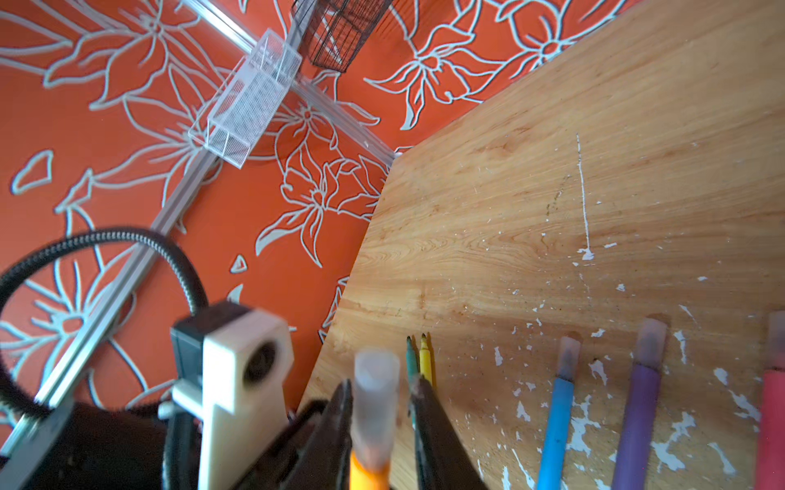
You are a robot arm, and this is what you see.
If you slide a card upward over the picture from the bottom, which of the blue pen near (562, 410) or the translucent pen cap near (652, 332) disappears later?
The translucent pen cap.
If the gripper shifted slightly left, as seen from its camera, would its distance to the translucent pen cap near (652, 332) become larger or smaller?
Larger.
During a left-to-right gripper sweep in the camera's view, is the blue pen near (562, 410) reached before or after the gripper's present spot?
After.
